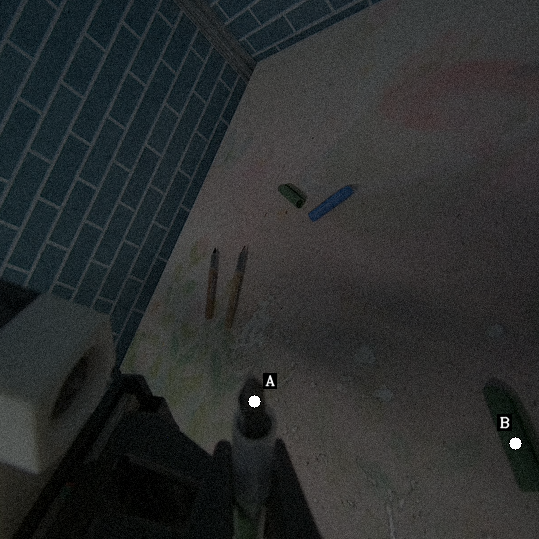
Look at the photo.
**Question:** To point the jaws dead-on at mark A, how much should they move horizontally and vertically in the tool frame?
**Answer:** Getting the TCP in line with mark A takes 3 millimetres right and 33 millimetres up.

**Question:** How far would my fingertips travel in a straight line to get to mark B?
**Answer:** Mark B is located 203 millimetres from the end effector's fingertips.

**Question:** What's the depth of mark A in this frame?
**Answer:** The distance from the camera to mark A is 71 millimetres.

